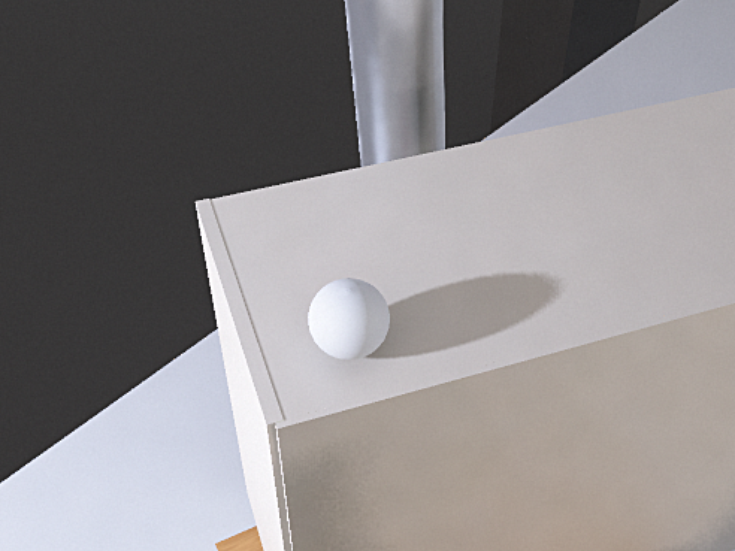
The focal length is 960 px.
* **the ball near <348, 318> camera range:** 44.8 cm
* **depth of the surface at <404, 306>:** 50.1 cm
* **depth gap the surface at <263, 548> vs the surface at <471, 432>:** 23.7 cm
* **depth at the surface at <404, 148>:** 68.5 cm
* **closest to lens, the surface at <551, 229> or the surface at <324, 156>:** the surface at <551, 229>
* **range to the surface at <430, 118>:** 67.6 cm
